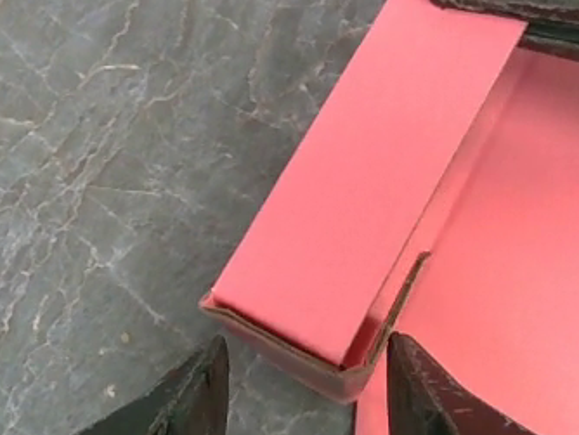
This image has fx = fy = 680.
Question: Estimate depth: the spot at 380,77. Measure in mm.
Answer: It's roughly 115mm from the lens.

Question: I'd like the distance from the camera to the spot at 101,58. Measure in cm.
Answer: Somewhere near 20.3cm.

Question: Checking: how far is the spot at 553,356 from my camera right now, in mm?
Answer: The spot at 553,356 sits about 178mm away.

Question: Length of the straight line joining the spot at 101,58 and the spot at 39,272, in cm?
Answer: Estimated: 6.5cm.

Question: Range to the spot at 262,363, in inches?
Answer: Estimated at 7.0in.

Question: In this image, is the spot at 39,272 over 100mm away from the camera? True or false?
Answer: true

